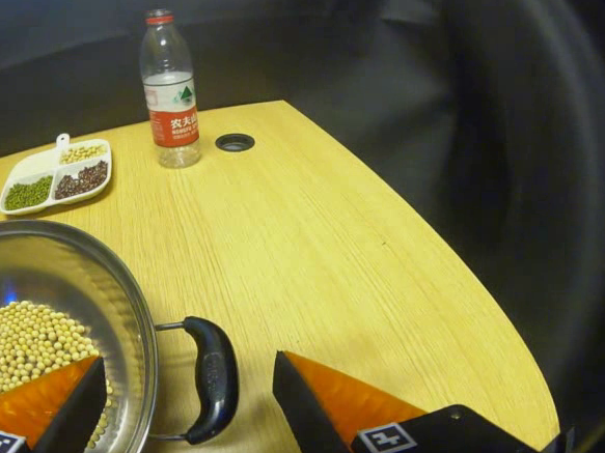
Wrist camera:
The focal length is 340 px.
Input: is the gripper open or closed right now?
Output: it's open, with a wide gap between the two orange fingers.
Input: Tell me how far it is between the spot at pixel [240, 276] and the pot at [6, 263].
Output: ~20.3 cm
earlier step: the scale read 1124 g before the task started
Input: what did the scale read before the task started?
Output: 1124 g
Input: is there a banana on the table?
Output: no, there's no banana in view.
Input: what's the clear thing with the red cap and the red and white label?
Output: it's a plastic water bottle.
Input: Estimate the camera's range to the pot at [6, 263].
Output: ~19.3 cm
